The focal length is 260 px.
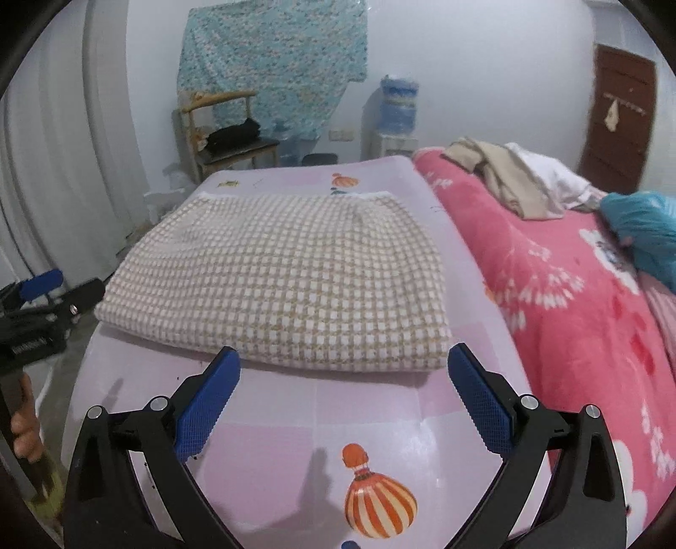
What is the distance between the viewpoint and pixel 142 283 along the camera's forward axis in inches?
10.78

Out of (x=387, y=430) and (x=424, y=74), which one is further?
(x=424, y=74)

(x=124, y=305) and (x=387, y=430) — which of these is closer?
(x=387, y=430)

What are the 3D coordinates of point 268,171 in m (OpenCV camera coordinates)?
(-0.208, -0.286, 0.641)

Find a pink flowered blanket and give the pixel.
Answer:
(571,296)

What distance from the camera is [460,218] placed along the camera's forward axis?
0.43 metres

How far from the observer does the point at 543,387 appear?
0.673ft

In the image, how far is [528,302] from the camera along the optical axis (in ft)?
0.90

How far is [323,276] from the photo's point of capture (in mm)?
262

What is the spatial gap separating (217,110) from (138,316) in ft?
5.84

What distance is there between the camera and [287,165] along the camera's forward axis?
1602 mm

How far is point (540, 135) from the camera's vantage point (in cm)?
152.4

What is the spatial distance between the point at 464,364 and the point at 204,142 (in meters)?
1.62

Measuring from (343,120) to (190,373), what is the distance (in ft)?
5.95

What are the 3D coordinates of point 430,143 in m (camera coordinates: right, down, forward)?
(0.621, -0.973, 1.650)

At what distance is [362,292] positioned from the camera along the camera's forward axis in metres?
0.26

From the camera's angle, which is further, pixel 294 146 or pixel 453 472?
pixel 294 146

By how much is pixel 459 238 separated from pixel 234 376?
382mm
